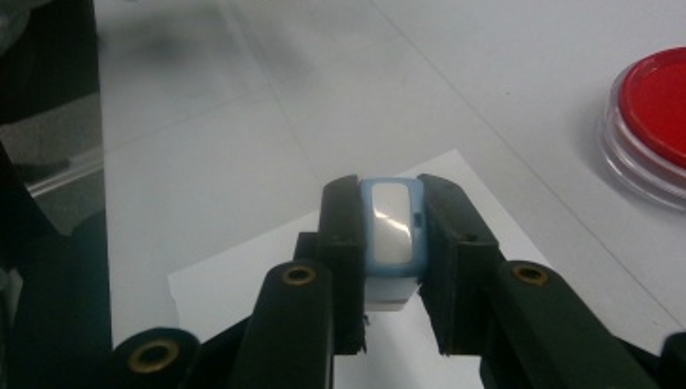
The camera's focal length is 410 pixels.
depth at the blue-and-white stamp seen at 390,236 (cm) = 8.9
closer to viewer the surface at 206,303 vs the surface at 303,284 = surface at 303,284
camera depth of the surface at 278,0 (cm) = 31.2
